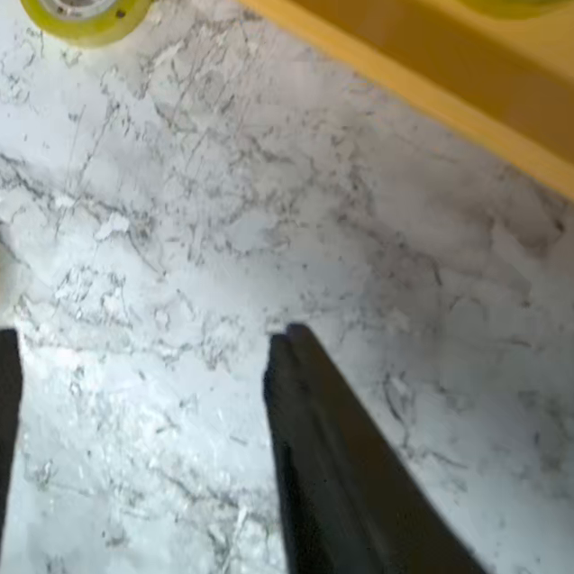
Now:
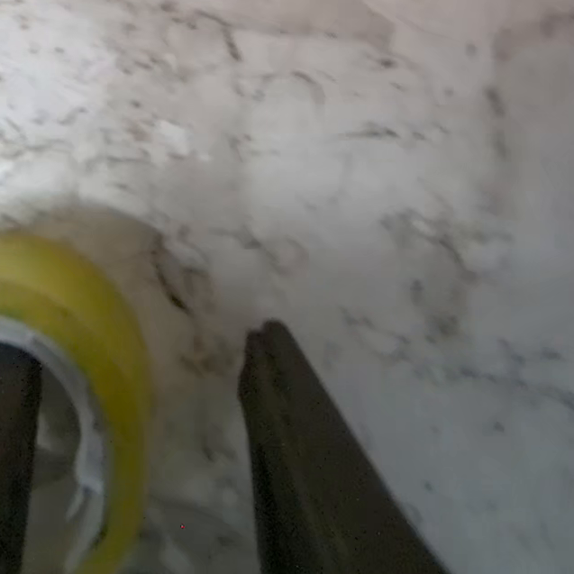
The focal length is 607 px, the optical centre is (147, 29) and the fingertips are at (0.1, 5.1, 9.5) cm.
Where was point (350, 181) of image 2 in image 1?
[500, 366]
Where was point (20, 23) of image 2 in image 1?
[319, 239]
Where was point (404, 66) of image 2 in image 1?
[535, 307]
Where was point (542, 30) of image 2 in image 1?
out of view
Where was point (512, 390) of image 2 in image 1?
out of view
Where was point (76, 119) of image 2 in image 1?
[346, 298]
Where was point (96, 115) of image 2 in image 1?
[358, 298]
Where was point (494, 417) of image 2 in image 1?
out of view
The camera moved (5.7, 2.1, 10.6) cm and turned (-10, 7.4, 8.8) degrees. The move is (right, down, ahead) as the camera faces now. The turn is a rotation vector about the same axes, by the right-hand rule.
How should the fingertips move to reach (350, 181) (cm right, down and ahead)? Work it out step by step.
Same point in image 1: (500, 366)
Lens distortion: small
Without the rotation = (500, 366) rotated by (10, -7.4, -8.8) degrees = (416, 179)
Shift in x = 416 - 350 = 66 px
Pixels from centre = 416 - 147 = 269 px
Depth = (focal length * move right - pixels from centre * move ahead) / shift = (607 * 5.7 - 269 * 10.6) / 66 = (3459.9 - 2851.4) / 66 = 608.5 / 66 = 9.2 cm
Right of the camera = (x - centre x) * depth / focal length = (350 - 147) * 9.2 / 607 = 3.1 cm
Down from the camera = (y - centre y) * depth / focal length = (181 - 29) * 9.2 / 607 = 2.3 cm
From the fingertips = (right, down, depth) - fingertips = (3.1, 2.3, 9.2) - (0.1, 5.1, 9.5) = (3.0, -2.8, -0.3) cm
Would the fingertips close on that exact spot? no
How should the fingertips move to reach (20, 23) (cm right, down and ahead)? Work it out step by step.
Same point in image 1: (319, 239)
Lens distortion: small
Without the rotation = (319, 239) rotated by (10, -7.4, -8.8) degrees = (252, 101)
Shift in x = 252 - 20 = 232 px
Pixels from centre = 252 - 147 = 105 px
Depth = (focal length * move right - pixels from centre * move ahead) / shift = (607 * 5.7 - 105 * 10.6) / 232 = (3459.9 - 1113) / 232 = 2346.9 / 232 = 10.1 cm
Right of the camera = (x - centre x) * depth / focal length = (20 - 147) * 10.1 / 607 = -2.1 cm
Down from the camera = (y - centre y) * depth / focal length = (23 - 29) * 10.1 / 607 = -0.1 cm
From the fingertips = (right, down, depth) - fingertips = (-2.1, -0.1, 10.1) - (0.1, 5.1, 9.5) = (-2.2, -5.2, 0.6) cm
Would the fingertips close on that exact spot? no
